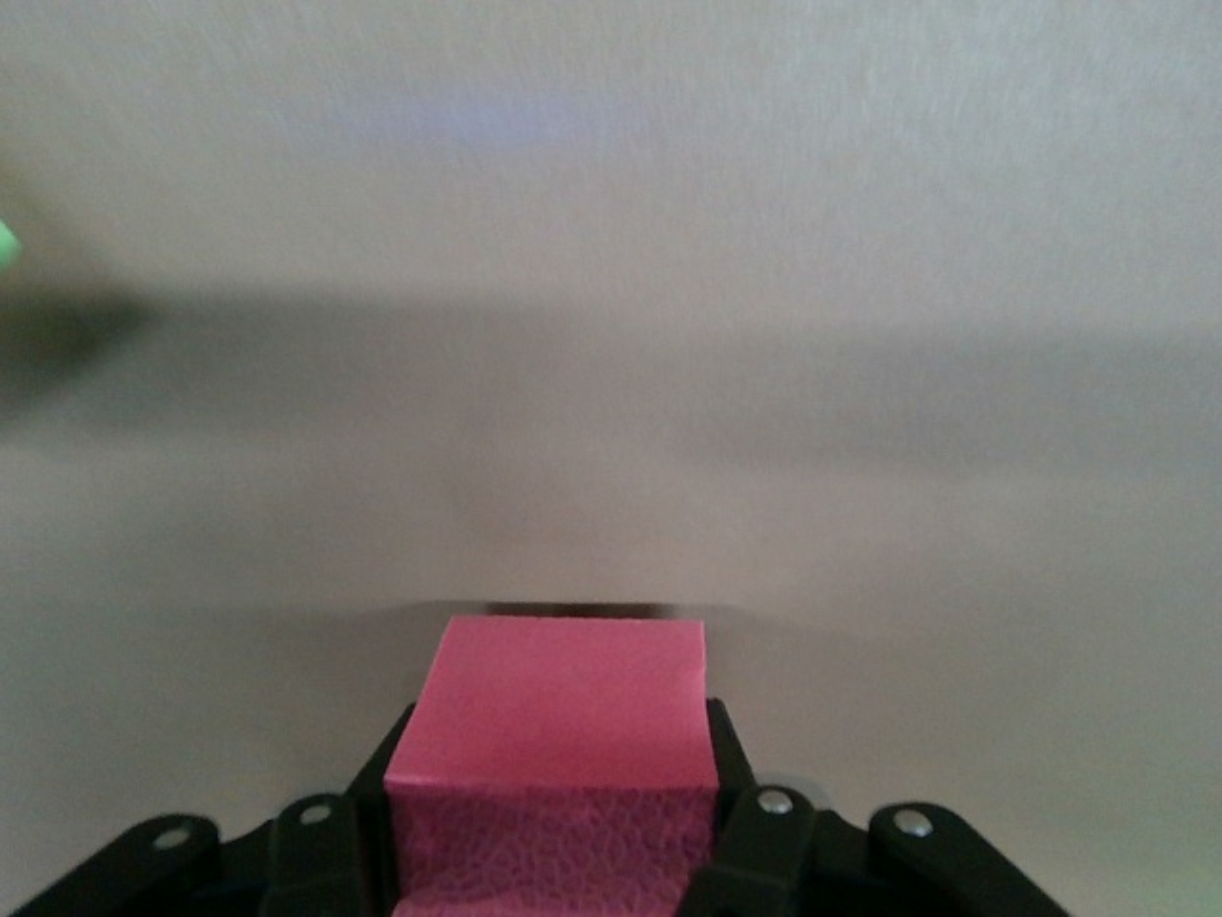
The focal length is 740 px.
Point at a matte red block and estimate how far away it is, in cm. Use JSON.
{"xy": [554, 772], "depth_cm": 11.5}
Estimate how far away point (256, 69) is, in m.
0.146
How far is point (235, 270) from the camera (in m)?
0.159
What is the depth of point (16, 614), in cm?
18.7
